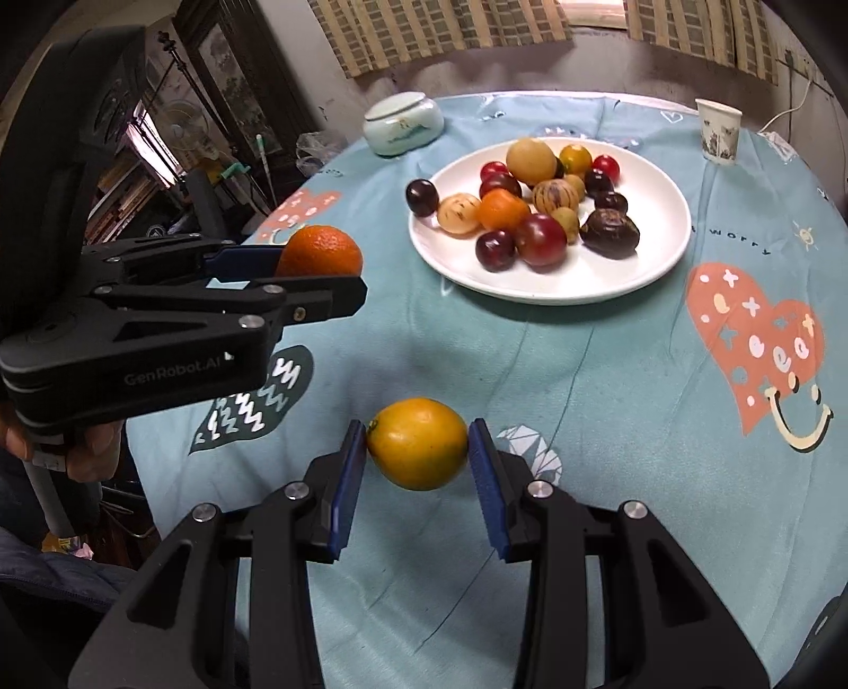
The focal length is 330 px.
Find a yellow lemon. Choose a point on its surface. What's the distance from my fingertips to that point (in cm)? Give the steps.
Where the fingertips would meet: at (422, 436), depth ≈ 12.9 cm
Yellow lemon: at (417, 443), depth ≈ 11.2 cm
Ahead = object depth − fingertip depth = 11.2 − 12.9 = -1.7 cm
Right of the fingertips ≈ -0.2 cm
Down from the fingertips ≈ -0.2 cm
Straight-line distance = √(ahead² + right² + down²) = √((-1.7)² + (-0.2)² + (-0.2)²) = 1.7 cm
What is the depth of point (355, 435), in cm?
10.9
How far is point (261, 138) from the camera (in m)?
1.283
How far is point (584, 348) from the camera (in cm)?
19.2
